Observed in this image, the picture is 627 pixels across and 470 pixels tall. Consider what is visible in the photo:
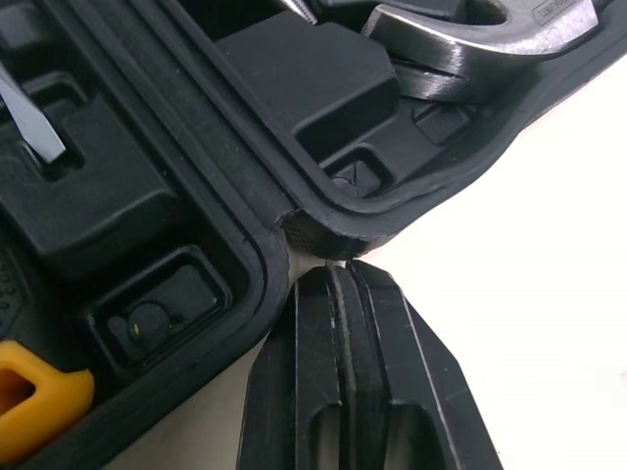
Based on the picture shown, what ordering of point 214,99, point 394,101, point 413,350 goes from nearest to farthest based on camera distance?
point 413,350
point 214,99
point 394,101

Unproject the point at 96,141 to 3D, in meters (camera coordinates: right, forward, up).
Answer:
(-0.049, 0.086, 0.021)

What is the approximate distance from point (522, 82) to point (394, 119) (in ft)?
0.122

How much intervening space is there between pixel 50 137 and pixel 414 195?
0.272 ft

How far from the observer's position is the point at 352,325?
6.7cm

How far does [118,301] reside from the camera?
0.092 meters

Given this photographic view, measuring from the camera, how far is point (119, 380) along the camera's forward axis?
0.083 m

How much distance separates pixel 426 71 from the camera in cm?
11.0

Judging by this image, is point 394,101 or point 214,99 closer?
point 214,99

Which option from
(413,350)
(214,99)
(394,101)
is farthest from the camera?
(394,101)

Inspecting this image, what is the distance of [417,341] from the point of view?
0.065 meters

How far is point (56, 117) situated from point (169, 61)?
3.2 centimetres

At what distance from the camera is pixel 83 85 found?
94mm

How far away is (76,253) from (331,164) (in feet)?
0.210

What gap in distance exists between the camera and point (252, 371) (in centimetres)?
6.3

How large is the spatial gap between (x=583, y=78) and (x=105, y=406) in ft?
0.475

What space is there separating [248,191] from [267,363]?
35mm

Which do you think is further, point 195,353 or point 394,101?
point 394,101

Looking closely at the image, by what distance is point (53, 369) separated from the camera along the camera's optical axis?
0.065 m

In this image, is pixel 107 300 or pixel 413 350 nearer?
pixel 413 350

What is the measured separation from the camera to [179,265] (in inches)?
3.74

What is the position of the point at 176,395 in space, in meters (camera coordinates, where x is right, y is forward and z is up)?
(-0.025, 0.069, -0.029)

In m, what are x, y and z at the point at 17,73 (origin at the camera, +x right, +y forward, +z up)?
(-0.072, 0.093, 0.039)
